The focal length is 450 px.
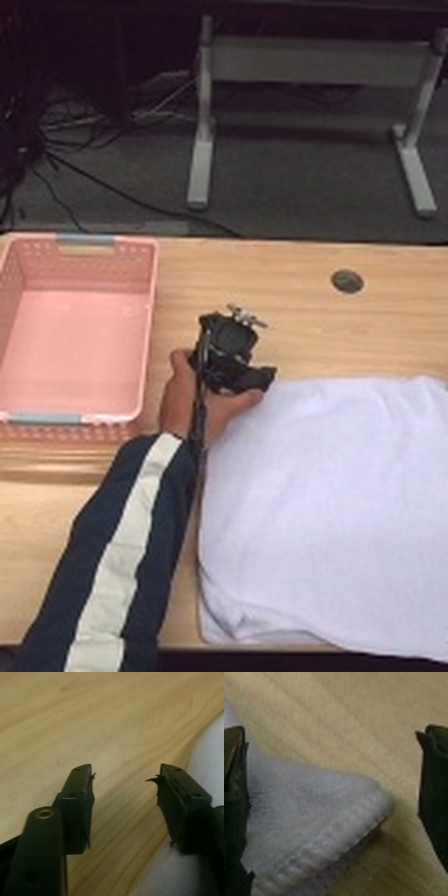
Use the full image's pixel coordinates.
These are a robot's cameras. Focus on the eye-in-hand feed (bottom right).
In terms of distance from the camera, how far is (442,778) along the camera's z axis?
8.9 cm

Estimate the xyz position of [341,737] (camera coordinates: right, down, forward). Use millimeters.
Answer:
(1, -14, 131)

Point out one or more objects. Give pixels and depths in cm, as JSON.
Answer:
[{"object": "cloth", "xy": [324, 810], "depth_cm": 10.1}]

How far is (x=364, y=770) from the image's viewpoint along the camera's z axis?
5.07 inches

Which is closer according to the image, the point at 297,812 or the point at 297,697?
the point at 297,812

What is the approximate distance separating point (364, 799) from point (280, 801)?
18 millimetres

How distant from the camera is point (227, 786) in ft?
0.253

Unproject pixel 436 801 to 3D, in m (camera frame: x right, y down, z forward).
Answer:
(0.020, 0.003, 0.093)

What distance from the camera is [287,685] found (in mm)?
135

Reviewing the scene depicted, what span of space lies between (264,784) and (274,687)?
43 mm

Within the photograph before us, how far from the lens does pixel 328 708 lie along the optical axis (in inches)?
5.25

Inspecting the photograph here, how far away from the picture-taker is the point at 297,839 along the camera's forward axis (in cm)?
9.6

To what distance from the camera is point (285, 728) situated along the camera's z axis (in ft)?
0.429

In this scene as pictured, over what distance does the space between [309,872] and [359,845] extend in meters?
0.027

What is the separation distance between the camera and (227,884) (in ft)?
0.240

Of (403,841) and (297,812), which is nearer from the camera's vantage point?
(297,812)

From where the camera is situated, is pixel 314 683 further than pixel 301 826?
Yes
